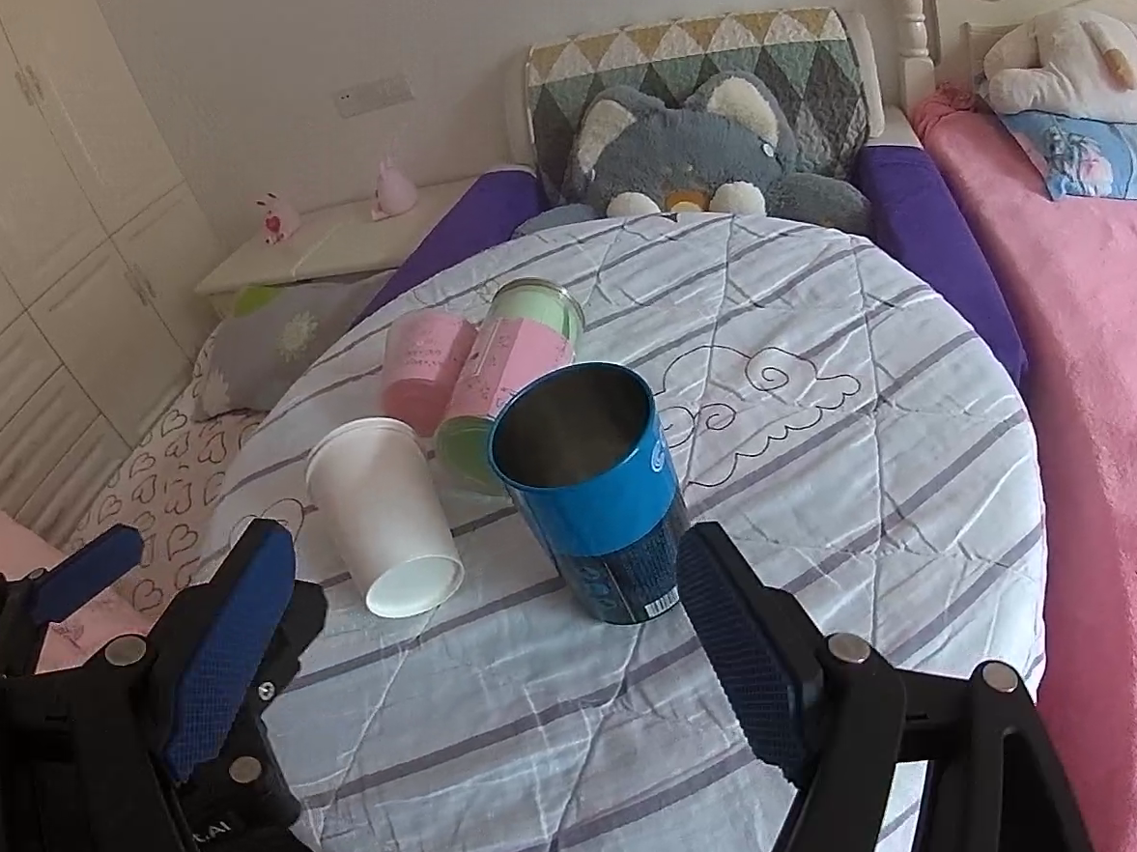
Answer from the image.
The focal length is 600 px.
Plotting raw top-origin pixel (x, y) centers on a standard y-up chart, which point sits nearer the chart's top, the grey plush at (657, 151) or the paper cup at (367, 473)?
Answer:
the paper cup
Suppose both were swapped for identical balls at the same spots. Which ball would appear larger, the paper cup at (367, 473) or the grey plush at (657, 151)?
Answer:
the paper cup
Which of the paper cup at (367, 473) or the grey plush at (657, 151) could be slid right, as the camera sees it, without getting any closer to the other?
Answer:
the grey plush
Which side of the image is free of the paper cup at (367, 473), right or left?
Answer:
right
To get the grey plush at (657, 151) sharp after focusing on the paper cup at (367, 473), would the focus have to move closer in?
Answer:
no
